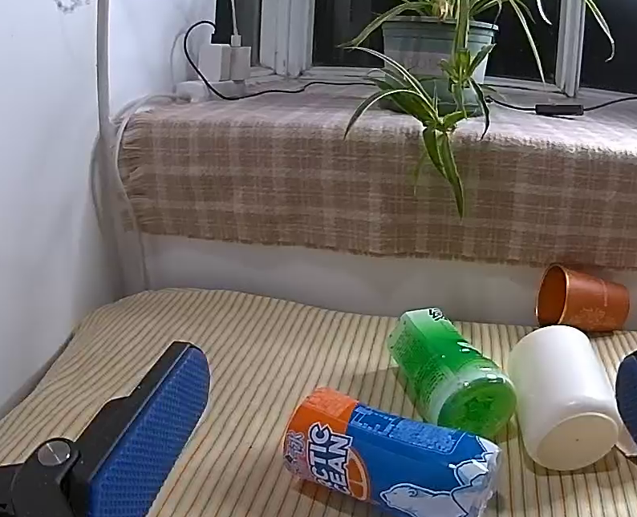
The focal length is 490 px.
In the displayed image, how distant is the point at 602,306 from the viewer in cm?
43.6

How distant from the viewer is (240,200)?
528mm

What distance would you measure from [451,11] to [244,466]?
0.512m

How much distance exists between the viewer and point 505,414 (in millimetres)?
327

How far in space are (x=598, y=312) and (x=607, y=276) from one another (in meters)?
0.058

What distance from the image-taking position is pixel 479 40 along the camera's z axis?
534 mm

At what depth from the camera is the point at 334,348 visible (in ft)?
1.532

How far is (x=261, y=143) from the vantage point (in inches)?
19.54

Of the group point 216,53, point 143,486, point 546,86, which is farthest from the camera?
point 546,86

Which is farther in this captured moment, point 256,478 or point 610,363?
point 610,363

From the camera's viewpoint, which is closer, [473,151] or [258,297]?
[473,151]

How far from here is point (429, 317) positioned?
1.336ft

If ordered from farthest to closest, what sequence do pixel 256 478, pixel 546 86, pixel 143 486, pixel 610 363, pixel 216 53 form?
pixel 546 86
pixel 216 53
pixel 610 363
pixel 256 478
pixel 143 486

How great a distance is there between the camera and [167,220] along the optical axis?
560mm

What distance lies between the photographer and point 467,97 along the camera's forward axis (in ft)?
1.371

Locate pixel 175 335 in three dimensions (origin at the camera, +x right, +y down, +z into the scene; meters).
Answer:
(-0.146, 0.078, 0.482)

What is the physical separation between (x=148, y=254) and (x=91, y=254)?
7.3 centimetres

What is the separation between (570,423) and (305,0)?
1.162 meters

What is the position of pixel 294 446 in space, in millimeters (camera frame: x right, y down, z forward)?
(-18, 117, 292)

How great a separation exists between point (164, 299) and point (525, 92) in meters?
0.966

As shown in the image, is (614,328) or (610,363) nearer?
(610,363)

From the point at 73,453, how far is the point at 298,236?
45.9 centimetres

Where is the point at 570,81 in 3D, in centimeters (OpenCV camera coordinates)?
(62.5, -44.4, 106.7)
